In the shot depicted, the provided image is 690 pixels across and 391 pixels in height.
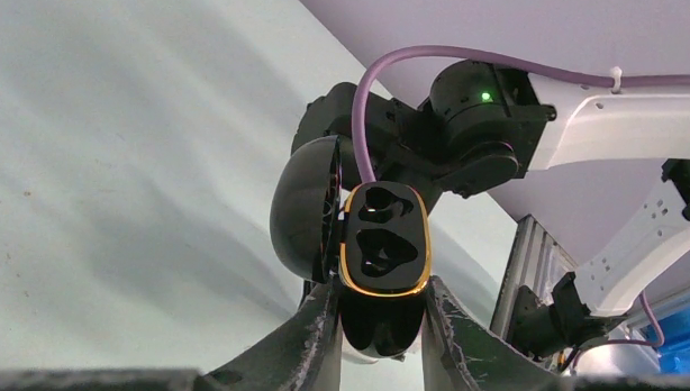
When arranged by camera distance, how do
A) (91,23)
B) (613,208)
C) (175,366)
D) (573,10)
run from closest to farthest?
(175,366) → (91,23) → (573,10) → (613,208)

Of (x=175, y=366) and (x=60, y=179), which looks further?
(x=60, y=179)

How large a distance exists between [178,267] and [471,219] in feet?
1.615

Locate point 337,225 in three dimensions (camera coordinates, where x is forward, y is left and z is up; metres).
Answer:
(0.119, 0.002, -0.007)

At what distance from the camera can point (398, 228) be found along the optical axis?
12.0 cm

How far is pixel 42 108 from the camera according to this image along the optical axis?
45.6 cm

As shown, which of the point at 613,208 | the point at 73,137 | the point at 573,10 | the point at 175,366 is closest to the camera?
the point at 175,366

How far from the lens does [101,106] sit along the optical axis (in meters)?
0.494

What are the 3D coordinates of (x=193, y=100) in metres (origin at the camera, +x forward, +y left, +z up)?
(0.570, 0.168, 0.106)

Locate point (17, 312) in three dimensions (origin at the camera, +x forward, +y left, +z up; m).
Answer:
(0.351, 0.225, -0.082)

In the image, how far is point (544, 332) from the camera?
62.2cm

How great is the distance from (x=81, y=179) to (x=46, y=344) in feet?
0.485

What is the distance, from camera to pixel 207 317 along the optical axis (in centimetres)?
42.6

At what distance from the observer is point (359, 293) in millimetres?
111

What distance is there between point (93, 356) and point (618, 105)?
412mm

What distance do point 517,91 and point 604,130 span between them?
6.7 centimetres

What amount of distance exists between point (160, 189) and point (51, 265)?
12.1cm

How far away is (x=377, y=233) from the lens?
0.390ft

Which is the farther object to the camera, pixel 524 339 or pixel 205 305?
pixel 524 339

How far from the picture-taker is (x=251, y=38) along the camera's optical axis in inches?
27.80

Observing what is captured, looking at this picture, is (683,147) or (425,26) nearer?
(683,147)

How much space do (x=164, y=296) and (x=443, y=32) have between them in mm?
638

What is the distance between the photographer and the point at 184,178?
500mm
